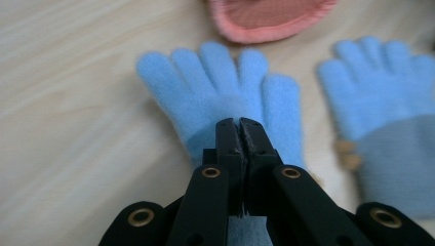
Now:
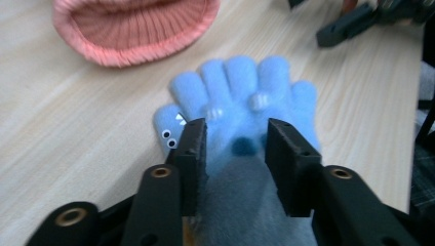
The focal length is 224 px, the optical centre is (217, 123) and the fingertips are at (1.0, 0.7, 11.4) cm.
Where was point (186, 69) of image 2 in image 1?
[296, 53]
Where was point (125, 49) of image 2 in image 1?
[253, 28]
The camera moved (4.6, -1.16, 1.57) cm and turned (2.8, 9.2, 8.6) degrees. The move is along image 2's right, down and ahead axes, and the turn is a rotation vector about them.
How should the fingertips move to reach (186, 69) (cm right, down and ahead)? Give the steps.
In image 1: (296, 53)
Lens distortion: small
Without the rotation = (296, 53) rotated by (-2.8, -9.2, -8.6) degrees = (247, 59)
Parallax in x = 247 - 186 = 61 px
Pixels from centre = 247 - 217 = 30 px
Depth = (focal length * move right - pixels from centre * move ahead) / parallax = (224 * 4.6 - 30 * 1.57) / 61 = (1030.4 - 47.1) / 61 = 983.3 / 61 = 16.1 cm
Right of the camera = (x - centre x) * depth / focal length = (186 - 217) * 16.1 / 224 = -2.2 cm
Down from the camera = (y - centre y) * depth / focal length = (69 - 123) * 16.1 / 224 = -3.9 cm
Offset = (right, down, depth) - fingertips = (-2.2, -3.9, 16.1) - (1.0, 0.7, 11.4) = (-3.2, -4.6, 4.7) cm
Between the fingers? no
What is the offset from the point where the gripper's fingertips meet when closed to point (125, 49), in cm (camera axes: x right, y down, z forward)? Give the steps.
In image 1: (253, 28)
Lens distortion: small
Without the rotation = (253, 28) rotated by (-2.8, -9.2, -8.6) degrees = (203, 40)
Parallax in x = 203 - 125 = 78 px
Pixels from centre = 203 - 217 = -14 px
Depth = (focal length * move right - pixels from centre * move ahead) / parallax = (224 * 4.6 - (-14) * 1.57) / 78 = (1030.4 - (-21.98)) / 78 = 1052.38 / 78 = 13.5 cm
Right of the camera = (x - centre x) * depth / focal length = (125 - 217) * 13.5 / 224 = -5.5 cm
Down from the camera = (y - centre y) * depth / focal length = (49 - 123) * 13.5 / 224 = -4.5 cm
Offset = (right, down, depth) - fingertips = (-5.5, -4.5, 13.5) - (1.0, 0.7, 11.4) = (-6.5, -5.2, 2.1) cm
Between the fingers? no
